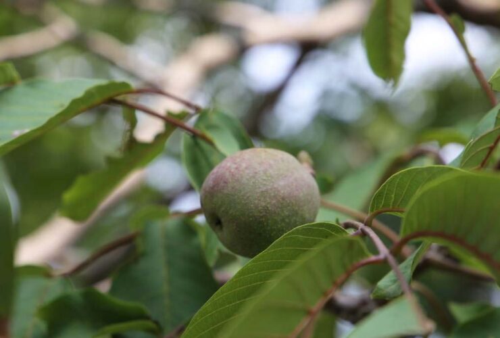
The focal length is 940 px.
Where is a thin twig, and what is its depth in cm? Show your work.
Position in the image: (394, 269)
Edges: (353, 220), (432, 327)
Size in the image = √((432 - 353)² + (327 - 220)²) = 133 px
Actual size ≈ 4.0 cm
Depth = focal length × actual size / size in the image = 940 × 4.0 / 133 = 28.3 cm
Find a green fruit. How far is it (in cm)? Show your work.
Position in the image: (258, 198)
Edges: (205, 217), (313, 178)
Size in the image = √((313 - 205)² + (217 - 178)²) = 115 px
Actual size ≈ 4.1 cm
Depth = focal length × actual size / size in the image = 940 × 4.1 / 115 = 33.5 cm
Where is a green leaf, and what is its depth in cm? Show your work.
Position in the image: (109, 177)
Edges: (61, 213), (182, 116)
Size in the image = √((182 - 61)² + (213 - 116)²) = 155 px
Actual size ≈ 7.1 cm
Depth = focal length × actual size / size in the image = 940 × 7.1 / 155 = 43.1 cm
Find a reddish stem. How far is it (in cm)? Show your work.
Position in the image: (164, 119)
Edges: (111, 99), (213, 142)
Size in the image = √((213 - 111)² + (142 - 99)²) = 111 px
Actual size ≈ 4.6 cm
Depth = focal length × actual size / size in the image = 940 × 4.6 / 111 = 39.0 cm
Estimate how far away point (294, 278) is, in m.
0.267
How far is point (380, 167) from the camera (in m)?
0.503
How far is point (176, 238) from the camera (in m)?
0.425
